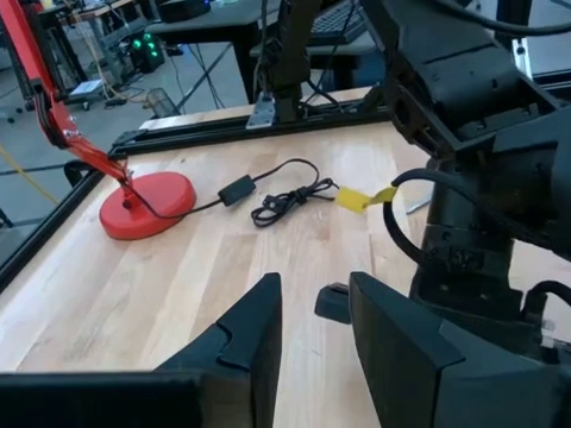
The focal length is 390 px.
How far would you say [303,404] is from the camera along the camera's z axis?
30.8cm

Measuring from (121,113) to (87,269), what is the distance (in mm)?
3875

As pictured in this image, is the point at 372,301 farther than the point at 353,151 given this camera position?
No

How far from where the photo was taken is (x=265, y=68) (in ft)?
2.126

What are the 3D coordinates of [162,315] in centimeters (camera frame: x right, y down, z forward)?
(-13.4, 11.1, 41.5)

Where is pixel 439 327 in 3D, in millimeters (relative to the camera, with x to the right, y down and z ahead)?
(29, 21, 72)

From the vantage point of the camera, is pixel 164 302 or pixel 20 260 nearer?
pixel 164 302

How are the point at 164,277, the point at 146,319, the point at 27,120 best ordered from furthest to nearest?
1. the point at 27,120
2. the point at 164,277
3. the point at 146,319

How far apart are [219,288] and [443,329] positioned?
37.9 centimetres

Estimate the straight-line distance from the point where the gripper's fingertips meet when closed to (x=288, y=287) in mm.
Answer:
309

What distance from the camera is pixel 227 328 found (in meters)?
0.072

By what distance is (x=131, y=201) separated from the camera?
543 millimetres

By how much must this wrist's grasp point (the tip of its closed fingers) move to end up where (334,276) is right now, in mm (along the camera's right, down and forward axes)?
(45, 47, 304)

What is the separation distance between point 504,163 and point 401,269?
0.700 feet

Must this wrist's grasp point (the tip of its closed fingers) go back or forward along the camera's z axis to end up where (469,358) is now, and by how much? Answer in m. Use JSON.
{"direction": "back", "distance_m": 0.049}

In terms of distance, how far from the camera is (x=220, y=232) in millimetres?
514

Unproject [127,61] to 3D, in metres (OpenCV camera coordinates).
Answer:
(-2.128, -2.063, 5.137)

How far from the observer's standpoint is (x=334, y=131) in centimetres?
68.5

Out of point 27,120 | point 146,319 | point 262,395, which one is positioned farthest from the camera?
point 27,120

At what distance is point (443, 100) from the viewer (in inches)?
9.20

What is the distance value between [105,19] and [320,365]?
5860 millimetres

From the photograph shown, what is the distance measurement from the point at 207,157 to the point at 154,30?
2.412 feet

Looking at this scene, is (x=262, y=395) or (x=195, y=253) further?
(x=195, y=253)

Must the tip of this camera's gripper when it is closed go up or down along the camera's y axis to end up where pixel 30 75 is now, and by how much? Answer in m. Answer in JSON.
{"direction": "up", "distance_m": 0.137}

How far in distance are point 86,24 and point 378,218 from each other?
17.176ft

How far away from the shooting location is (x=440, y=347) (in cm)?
6.4

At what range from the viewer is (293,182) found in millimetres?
577
